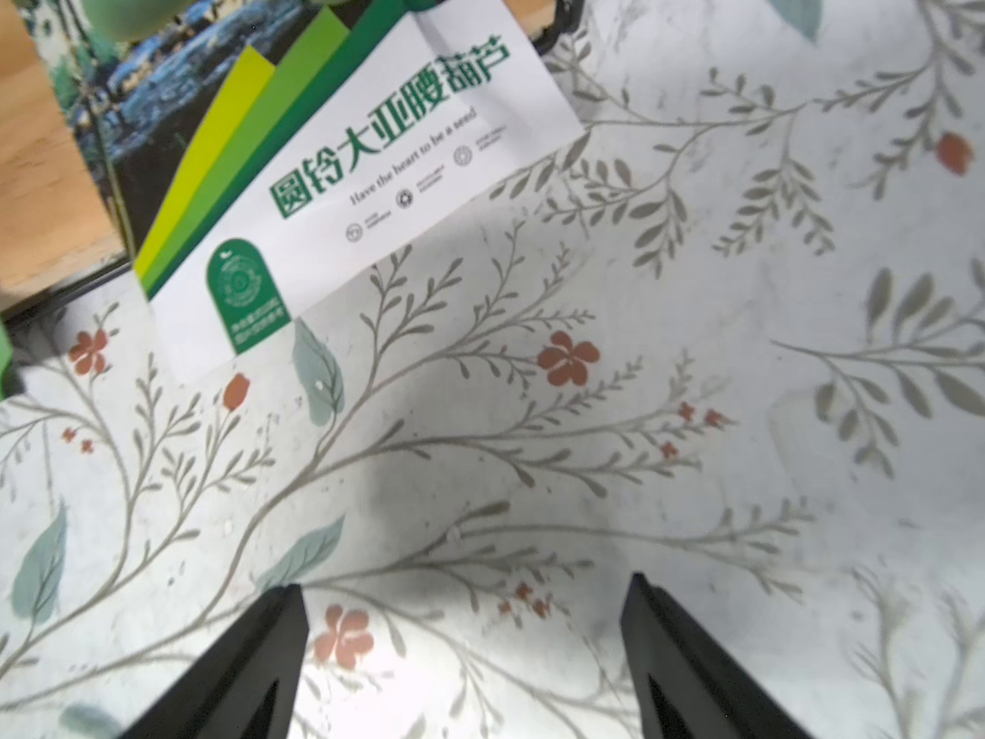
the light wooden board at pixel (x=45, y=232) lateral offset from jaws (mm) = left by 118
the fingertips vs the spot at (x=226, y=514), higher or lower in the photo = lower
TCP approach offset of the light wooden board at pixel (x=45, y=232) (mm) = 62
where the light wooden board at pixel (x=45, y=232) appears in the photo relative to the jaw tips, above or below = above
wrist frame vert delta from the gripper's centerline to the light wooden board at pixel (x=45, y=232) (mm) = up by 60
